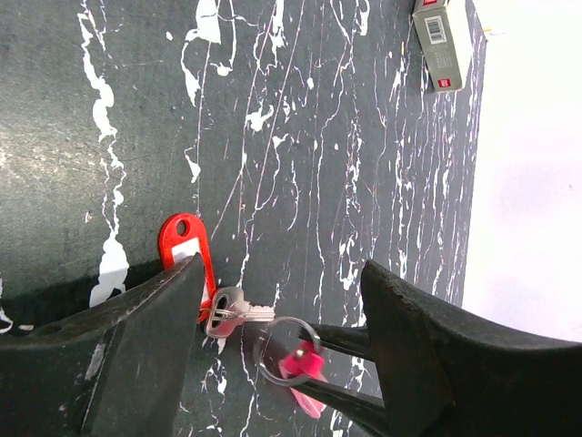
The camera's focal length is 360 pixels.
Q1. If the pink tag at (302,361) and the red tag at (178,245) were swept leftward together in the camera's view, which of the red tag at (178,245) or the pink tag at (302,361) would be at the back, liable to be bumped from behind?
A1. The pink tag.

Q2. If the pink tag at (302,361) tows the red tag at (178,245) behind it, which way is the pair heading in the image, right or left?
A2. Right.

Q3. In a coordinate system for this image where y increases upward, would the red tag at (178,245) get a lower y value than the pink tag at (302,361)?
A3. No.

